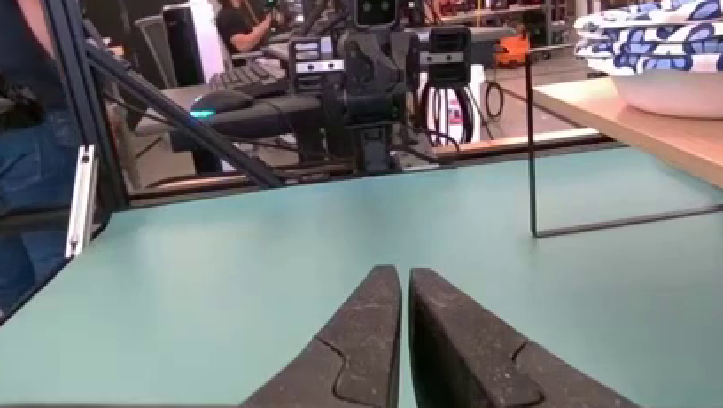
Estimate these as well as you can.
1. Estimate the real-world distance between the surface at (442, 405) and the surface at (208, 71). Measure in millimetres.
It comes to 1842 millimetres.
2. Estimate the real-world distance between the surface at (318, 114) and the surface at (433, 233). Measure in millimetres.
It comes to 616 millimetres.
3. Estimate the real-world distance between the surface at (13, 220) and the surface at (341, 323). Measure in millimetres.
It comes to 901 millimetres.
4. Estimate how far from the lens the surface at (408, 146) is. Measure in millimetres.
Estimated at 832 millimetres.
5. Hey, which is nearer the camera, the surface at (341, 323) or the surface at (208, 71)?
It's the surface at (341, 323).
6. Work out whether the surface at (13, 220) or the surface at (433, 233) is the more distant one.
The surface at (13, 220) is further.
